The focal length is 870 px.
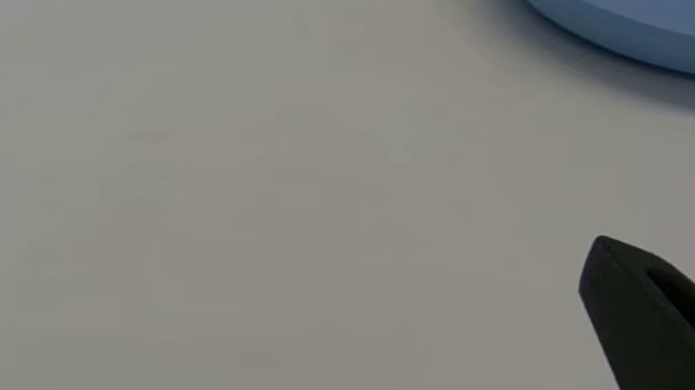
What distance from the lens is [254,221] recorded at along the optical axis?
0.285m

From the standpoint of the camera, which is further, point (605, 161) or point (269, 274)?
point (605, 161)

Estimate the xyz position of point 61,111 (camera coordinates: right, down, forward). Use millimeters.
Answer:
(-110, -32, 325)

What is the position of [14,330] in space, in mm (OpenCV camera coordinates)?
(-94, 38, 231)

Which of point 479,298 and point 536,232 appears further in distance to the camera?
point 536,232

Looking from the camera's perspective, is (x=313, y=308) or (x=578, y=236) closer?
(x=313, y=308)

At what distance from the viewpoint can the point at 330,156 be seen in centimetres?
32.3

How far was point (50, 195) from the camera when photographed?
0.283 meters

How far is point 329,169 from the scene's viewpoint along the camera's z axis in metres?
0.316

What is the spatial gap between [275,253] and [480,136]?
0.111 meters

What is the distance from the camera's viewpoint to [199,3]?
16.37 inches

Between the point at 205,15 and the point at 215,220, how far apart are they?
15.4 centimetres

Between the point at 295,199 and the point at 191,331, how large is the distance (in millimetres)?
74

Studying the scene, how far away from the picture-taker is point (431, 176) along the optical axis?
12.62 inches

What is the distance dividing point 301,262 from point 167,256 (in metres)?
0.042

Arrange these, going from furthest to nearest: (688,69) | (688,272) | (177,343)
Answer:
(688,69)
(688,272)
(177,343)

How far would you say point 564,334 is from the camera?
0.261 metres

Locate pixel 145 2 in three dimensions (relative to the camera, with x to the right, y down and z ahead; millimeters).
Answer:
(-97, -91, 413)

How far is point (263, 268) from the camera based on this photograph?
0.875 feet

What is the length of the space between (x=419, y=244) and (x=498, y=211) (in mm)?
36

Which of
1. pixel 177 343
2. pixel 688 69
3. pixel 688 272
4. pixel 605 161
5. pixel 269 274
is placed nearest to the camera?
pixel 177 343

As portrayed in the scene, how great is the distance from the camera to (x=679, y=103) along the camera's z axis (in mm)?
385

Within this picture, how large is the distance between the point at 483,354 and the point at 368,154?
10.3cm
